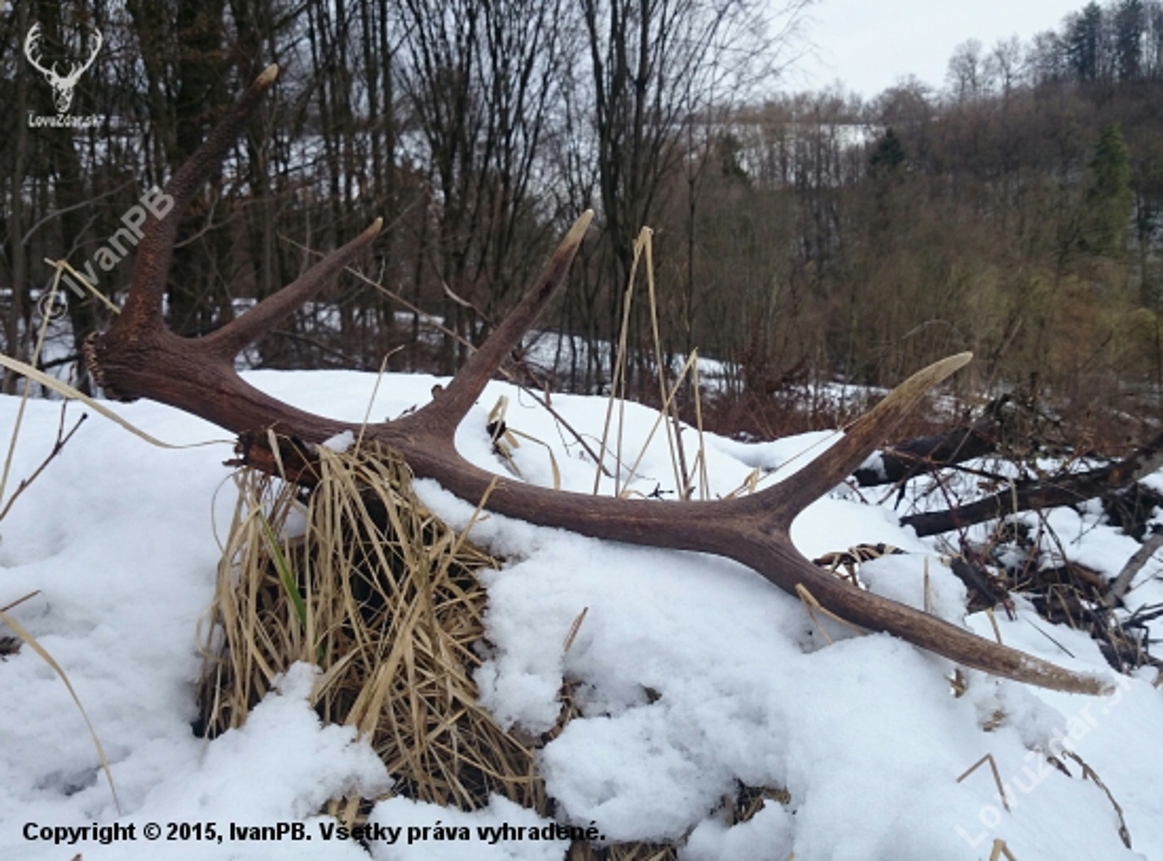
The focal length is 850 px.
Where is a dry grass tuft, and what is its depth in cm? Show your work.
Location: (362, 625)
Edges: (240, 472), (540, 811)
Apparent span = √((540 − 240)² + (811 − 472)²) = 453 px
True span ≈ 31.2 cm
Distance = focal length × true span / apparent span = 850 × 31.2 / 453 = 58.5 cm
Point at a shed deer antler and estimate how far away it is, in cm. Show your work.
Location: (432, 430)
Edges: (136, 286), (1100, 684)
Apparent span = √((1100 − 136)² + (684 − 286)²) = 1043 px
True span ≈ 78.2 cm
Distance = focal length × true span / apparent span = 850 × 78.2 / 1043 = 63.7 cm
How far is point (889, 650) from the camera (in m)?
0.554
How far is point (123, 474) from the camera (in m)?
0.667
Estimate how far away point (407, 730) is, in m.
0.564
